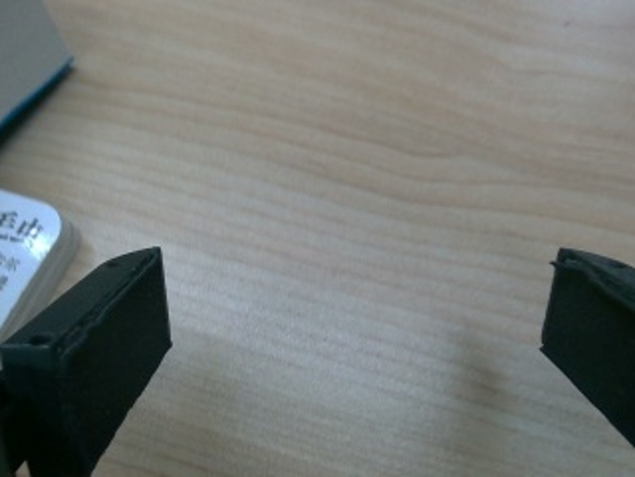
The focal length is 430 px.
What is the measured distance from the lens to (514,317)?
0.12 m

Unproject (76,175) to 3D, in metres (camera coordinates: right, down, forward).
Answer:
(-0.079, -0.021, 0.141)

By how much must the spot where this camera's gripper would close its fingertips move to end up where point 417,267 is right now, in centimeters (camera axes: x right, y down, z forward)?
(2.2, 0.0, 1.7)

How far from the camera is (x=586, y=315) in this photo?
0.08 metres

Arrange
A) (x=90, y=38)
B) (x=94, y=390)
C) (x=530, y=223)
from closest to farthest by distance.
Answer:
(x=94, y=390)
(x=530, y=223)
(x=90, y=38)

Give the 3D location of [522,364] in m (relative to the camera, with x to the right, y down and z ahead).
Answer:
(0.056, 0.034, 0.117)

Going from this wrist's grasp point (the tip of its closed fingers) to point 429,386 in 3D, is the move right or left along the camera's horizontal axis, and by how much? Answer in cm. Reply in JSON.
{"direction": "right", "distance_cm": 2.1}

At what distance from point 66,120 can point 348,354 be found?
0.13 metres

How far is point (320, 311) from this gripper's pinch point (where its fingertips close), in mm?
18

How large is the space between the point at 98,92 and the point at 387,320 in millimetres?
131

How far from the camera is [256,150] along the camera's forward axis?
0.483 ft

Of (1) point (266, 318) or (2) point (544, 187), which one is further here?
(2) point (544, 187)

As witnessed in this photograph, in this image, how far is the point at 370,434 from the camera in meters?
0.11

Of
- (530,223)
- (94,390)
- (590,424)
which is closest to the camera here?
(94,390)

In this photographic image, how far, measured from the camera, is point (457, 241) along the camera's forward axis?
0.13 m

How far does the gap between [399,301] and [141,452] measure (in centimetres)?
7.8

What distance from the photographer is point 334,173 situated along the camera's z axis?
14.4 cm

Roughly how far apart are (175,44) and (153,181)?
0.209 ft

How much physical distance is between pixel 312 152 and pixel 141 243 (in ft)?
0.20

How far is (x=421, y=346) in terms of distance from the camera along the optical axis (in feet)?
0.39

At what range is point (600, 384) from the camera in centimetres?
7.7

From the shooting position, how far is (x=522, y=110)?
156 mm

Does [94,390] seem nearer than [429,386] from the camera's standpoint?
Yes

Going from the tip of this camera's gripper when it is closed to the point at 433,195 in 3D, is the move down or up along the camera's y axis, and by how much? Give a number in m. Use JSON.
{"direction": "up", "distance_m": 0.022}

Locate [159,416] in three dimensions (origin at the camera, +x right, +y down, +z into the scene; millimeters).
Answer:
(-40, 46, 110)

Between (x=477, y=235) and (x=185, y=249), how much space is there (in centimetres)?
9.0

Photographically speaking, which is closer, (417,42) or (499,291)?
(499,291)
